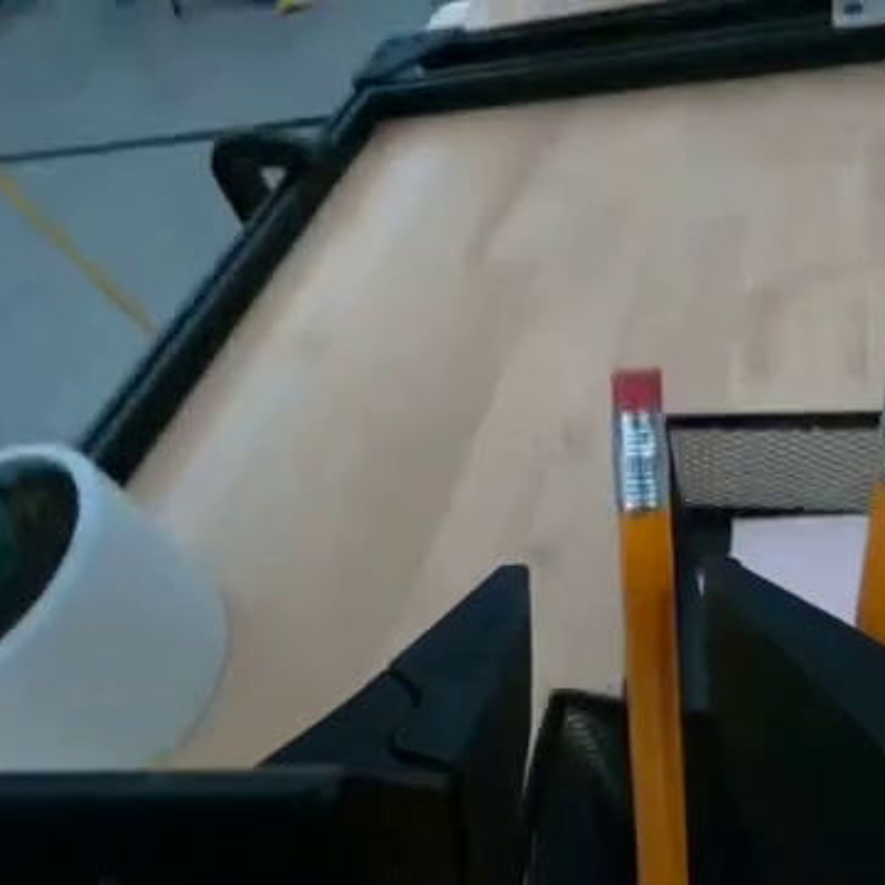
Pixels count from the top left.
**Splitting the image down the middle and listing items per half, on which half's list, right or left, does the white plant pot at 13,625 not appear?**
right

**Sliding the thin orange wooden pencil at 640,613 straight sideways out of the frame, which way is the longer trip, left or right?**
left

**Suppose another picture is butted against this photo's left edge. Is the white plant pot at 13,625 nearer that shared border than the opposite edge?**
yes

